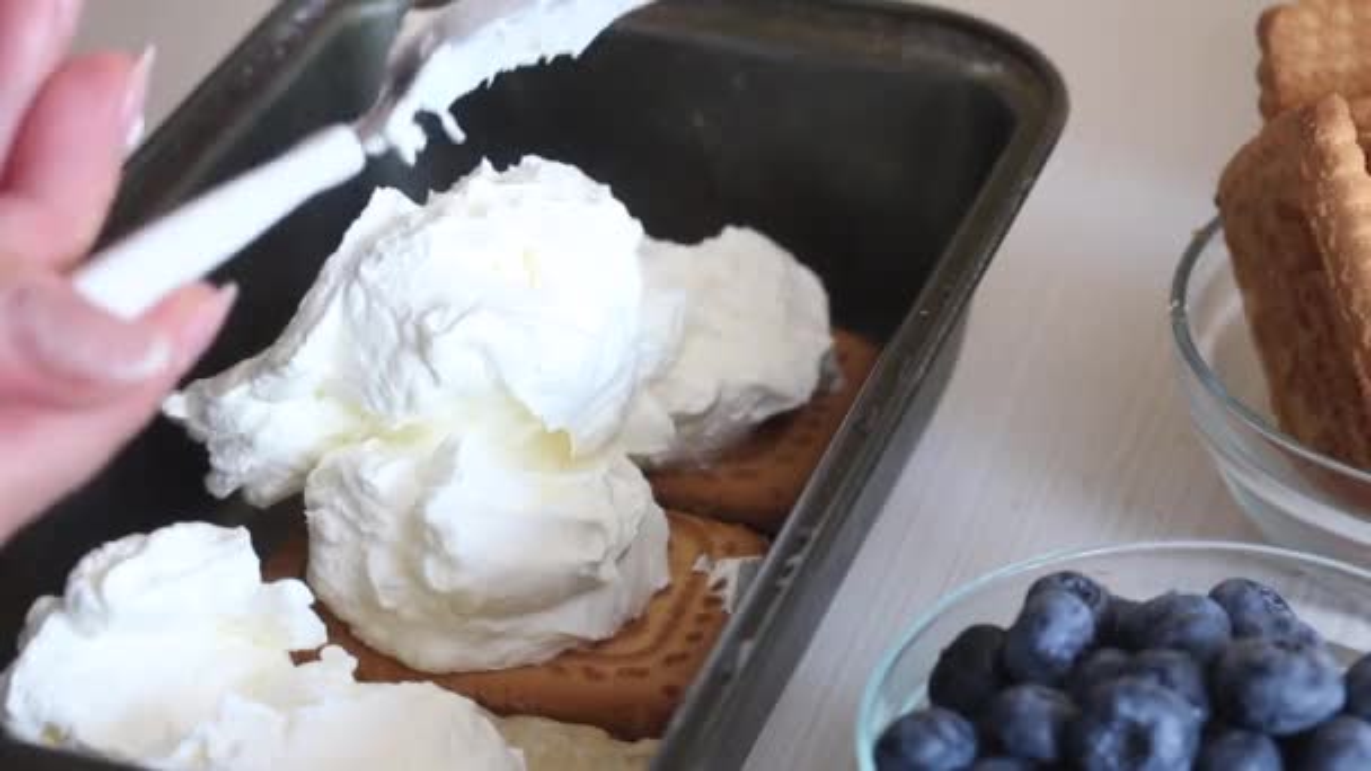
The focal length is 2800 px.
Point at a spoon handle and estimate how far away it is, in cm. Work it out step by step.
Pixel: (215, 224)
Edge pixels: (86, 298), (359, 140)
Size in pixels = sqrt((359 - 86)^2 + (298 - 140)^2) = 315 px
Real size: about 4.0 cm
Distance = focal length * real size / size in pixels = 2800 * 4.0 / 315 = 35.6 cm
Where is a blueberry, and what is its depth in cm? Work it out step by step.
Pixel: (1277, 684)
Edge pixels: (1214, 679), (1342, 690)
Size in pixels = sqrt((1342 - 1214)^2 + (690 - 679)^2) = 128 px
Real size: about 1.6 cm
Distance = focal length * real size / size in pixels = 2800 * 1.6 / 128 = 35.0 cm
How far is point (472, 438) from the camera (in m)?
0.429
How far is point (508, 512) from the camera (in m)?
0.423
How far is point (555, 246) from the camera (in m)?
0.444
